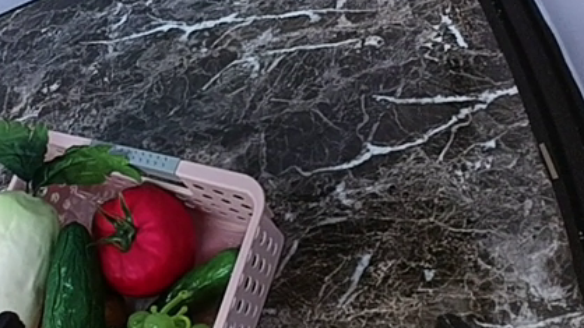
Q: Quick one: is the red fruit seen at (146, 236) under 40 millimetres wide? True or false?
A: False.
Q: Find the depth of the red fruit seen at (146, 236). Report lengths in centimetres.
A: About 30.8 centimetres from the camera.
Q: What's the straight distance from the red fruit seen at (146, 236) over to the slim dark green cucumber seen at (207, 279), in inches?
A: 2.0 inches
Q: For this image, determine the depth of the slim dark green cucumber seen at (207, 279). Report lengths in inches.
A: 11.7 inches, roughly.
